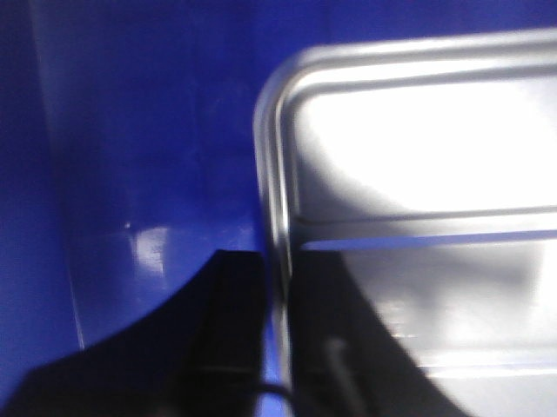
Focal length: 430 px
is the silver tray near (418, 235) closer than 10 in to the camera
yes
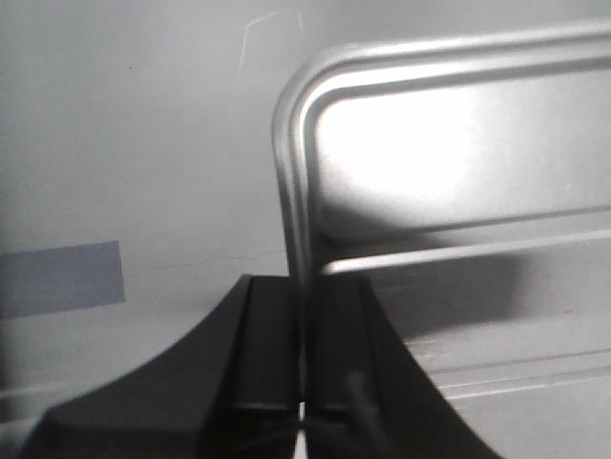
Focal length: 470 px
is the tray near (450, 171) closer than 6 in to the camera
yes
